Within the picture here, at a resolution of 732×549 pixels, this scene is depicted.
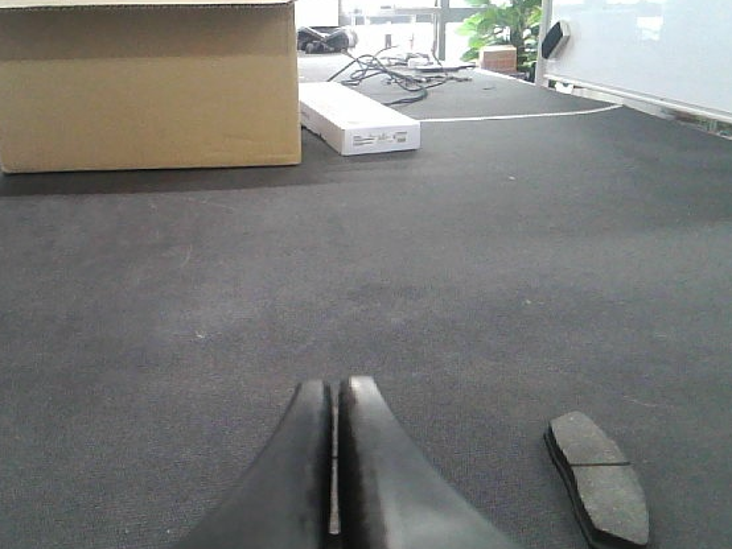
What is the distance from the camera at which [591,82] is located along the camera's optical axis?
5.569 ft

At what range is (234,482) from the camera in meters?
0.367

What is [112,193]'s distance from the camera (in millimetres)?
896

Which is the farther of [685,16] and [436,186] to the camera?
[685,16]

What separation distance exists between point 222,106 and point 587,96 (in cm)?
112.2

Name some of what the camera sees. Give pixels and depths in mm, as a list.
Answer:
- cardboard box (139,83): 953 mm

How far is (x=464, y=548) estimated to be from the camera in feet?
0.235

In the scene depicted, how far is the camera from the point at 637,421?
424mm

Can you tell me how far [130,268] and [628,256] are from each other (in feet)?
1.656

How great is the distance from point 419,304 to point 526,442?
19.5cm

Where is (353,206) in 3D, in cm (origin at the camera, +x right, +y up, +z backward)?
(-1.6, 8.8, -84.0)

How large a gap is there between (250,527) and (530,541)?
0.290 meters

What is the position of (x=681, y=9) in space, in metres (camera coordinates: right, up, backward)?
(0.637, 0.538, -1.356)

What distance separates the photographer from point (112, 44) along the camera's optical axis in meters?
0.923

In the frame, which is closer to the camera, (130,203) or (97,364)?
(97,364)

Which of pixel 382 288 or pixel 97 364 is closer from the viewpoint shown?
pixel 97 364

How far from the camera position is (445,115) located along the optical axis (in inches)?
58.45

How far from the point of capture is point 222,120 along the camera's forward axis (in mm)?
995
